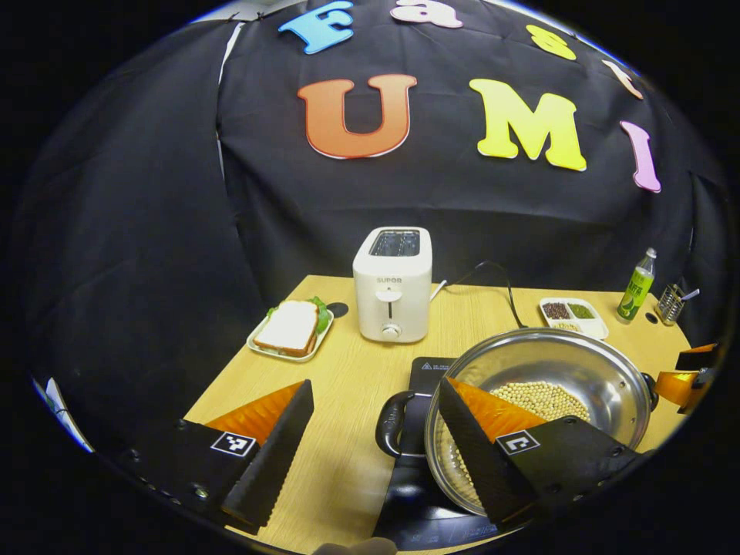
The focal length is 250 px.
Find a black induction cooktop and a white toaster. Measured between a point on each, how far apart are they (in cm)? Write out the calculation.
Black induction cooktop: pixel (428, 368), depth ~ 28.7 cm
White toaster: pixel (391, 284), depth ~ 32.2 cm
Offset across the image ~ 12.9 cm
Depth offset = 32.2 - 28.7 = 3.5 cm
Distance = sqrt(offset across the image**2 + depth offset**2) = sqrt(12.9**2 + 3.5**2) = 13.4 cm
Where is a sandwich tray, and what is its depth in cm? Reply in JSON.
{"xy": [290, 327], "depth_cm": 36.8}
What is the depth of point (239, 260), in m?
0.622
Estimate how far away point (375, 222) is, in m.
0.586
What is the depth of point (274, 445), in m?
0.072
